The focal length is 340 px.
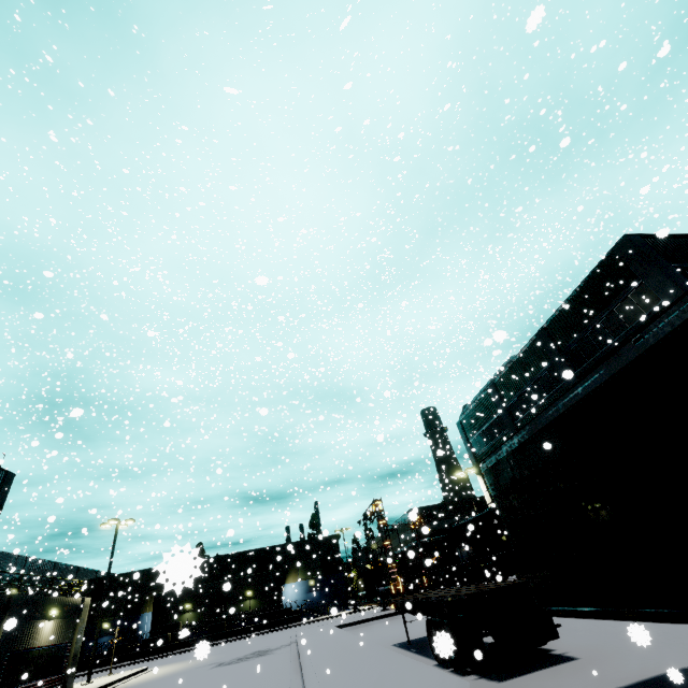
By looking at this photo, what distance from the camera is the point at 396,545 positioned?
211ft

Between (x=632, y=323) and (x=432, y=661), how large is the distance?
19.5 meters

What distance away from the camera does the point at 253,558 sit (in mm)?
57438

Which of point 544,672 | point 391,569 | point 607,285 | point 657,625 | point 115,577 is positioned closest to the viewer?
point 544,672

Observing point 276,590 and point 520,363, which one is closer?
point 520,363

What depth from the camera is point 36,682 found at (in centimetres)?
1967

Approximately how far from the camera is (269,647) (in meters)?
24.0

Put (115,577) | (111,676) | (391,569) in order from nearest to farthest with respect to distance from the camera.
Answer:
(111,676) → (391,569) → (115,577)

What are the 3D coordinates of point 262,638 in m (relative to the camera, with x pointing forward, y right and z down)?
(35.47, -8.37, 30.31)

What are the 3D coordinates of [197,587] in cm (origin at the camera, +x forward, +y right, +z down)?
(4791, -2044, 3391)

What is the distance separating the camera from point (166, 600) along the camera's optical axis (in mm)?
46656

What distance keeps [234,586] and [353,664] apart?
1901 inches

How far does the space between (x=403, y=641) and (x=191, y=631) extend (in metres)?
44.1

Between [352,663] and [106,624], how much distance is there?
6214cm

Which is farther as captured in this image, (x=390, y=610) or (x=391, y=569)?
(x=391, y=569)

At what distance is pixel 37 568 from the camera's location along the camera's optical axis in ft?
178

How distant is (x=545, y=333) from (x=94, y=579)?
231 ft

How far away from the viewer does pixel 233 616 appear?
149ft

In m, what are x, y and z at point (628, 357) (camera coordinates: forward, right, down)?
(4.30, 3.55, 0.17)

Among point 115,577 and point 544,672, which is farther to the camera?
point 115,577

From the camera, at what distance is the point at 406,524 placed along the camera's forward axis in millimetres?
57781

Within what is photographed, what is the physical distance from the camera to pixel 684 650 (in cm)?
705

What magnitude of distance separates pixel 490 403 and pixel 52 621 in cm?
3588
